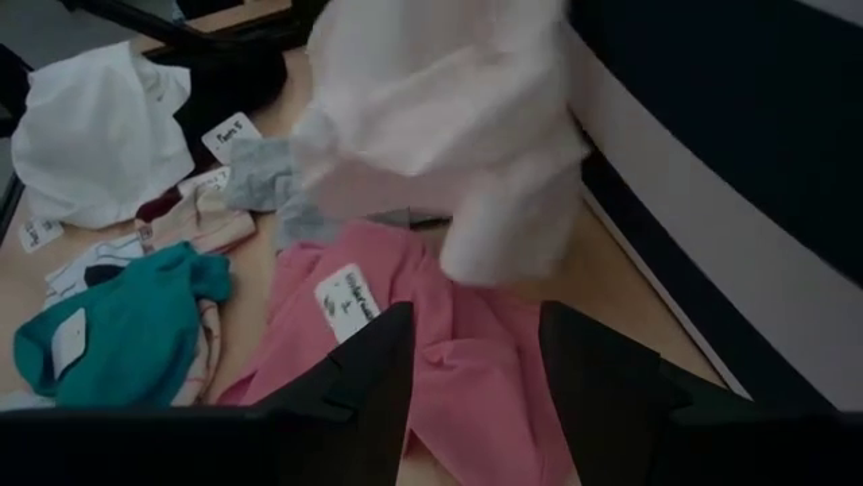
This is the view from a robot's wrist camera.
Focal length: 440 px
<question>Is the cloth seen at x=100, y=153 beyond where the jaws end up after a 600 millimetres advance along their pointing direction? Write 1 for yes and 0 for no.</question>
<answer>0</answer>
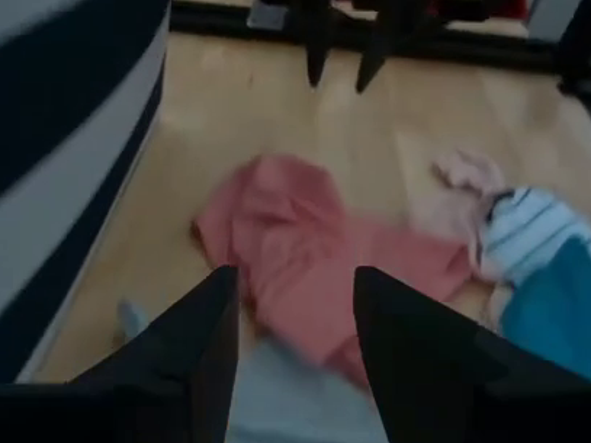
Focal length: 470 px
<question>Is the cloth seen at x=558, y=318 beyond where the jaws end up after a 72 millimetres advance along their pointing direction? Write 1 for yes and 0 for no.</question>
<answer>1</answer>
